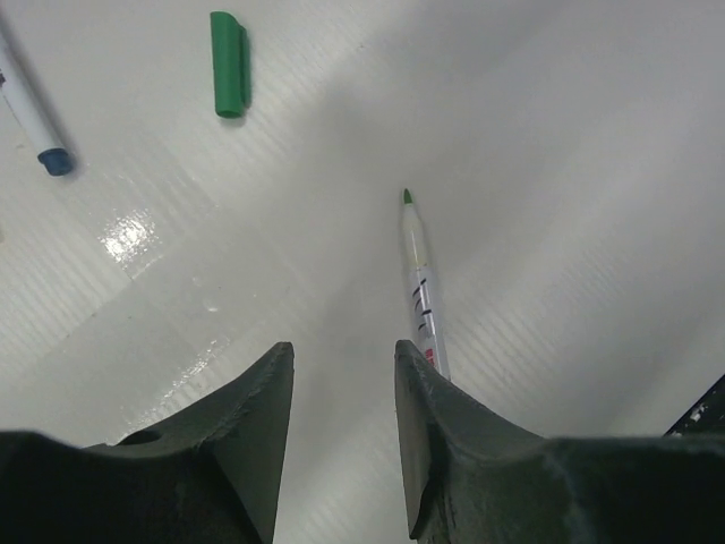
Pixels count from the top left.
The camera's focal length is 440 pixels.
Operator: What is the distance between the camera and the point at (298,113)? In cm, please. Answer in JSON.
Robot: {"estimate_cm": 19.2}
Operator: Distance from camera to the point at (517,298): does it exceed 30 cm? Answer in JSON.
Robot: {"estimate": false}
Operator: What's the depth to the point at (532,423)? In cm, please. Answer in JSON.
Robot: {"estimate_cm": 19.8}
